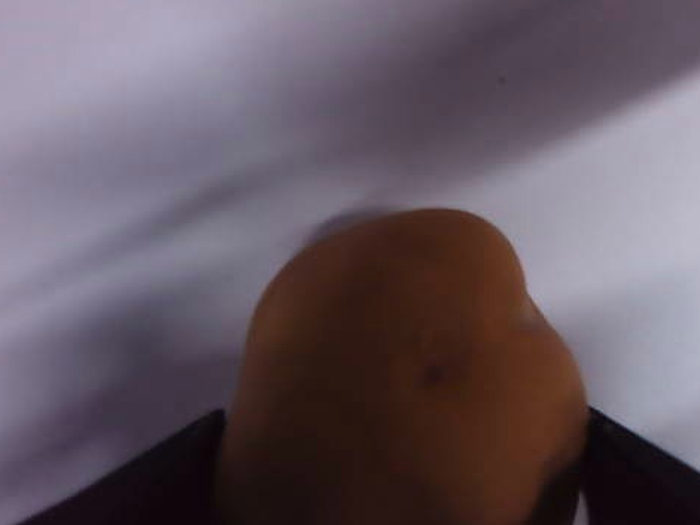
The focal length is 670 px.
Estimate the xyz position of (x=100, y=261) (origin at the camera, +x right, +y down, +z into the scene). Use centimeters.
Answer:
(-4.5, 0.0, 12.7)

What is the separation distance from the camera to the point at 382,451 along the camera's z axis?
3.57 inches

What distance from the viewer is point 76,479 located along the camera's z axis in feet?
0.399

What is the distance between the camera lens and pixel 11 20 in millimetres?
125

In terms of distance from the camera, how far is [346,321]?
0.099 meters

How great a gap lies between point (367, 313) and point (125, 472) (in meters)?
0.040

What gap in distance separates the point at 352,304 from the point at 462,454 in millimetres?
27

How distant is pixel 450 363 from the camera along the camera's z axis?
95 mm

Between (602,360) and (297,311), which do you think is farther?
(602,360)

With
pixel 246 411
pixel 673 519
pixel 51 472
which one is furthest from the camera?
pixel 51 472

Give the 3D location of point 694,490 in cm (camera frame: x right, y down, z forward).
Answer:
(4.4, 2.9, 8.2)

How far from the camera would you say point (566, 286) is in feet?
0.409

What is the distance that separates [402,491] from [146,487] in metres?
0.034

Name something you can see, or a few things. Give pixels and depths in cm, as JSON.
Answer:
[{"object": "potato", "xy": [413, 427], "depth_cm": 9.1}]

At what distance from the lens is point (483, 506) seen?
0.087 m

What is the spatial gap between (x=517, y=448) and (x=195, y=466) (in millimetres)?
47

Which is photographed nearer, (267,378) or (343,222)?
(267,378)

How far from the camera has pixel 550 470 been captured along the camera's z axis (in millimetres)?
93
